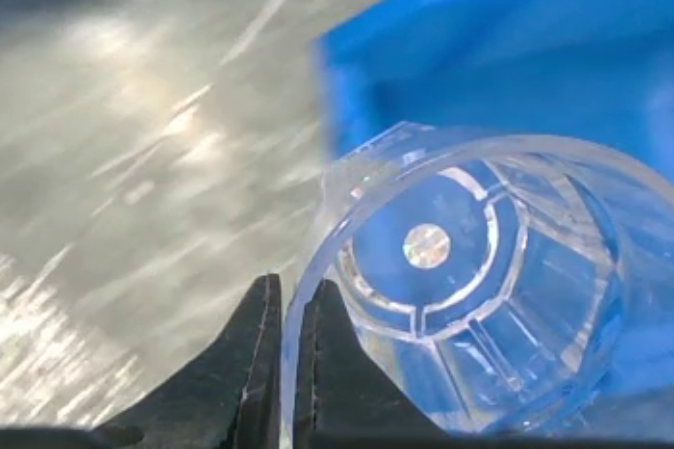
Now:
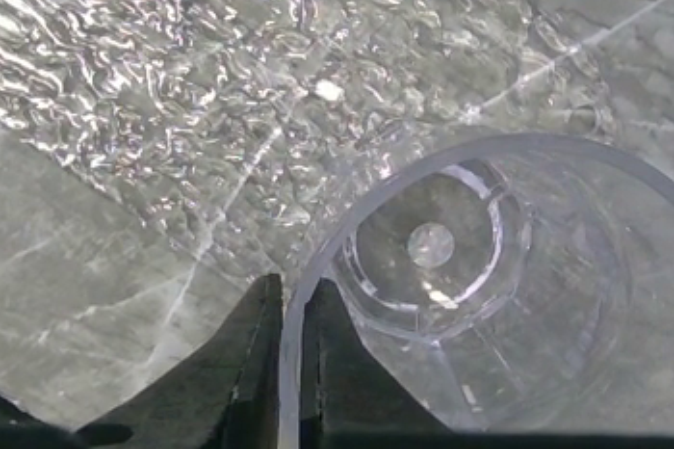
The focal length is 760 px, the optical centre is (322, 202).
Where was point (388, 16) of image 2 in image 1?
hidden
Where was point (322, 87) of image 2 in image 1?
out of view
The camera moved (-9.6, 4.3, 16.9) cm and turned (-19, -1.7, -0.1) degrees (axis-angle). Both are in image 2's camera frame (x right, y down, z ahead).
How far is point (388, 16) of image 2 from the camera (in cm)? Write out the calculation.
Same point in image 1: hidden, so can't triangulate
Estimated depth ≈ 20.9 cm
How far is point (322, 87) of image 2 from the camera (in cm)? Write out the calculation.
Same point in image 1: out of view, so can't triangulate
Estimated depth ≈ 21.2 cm
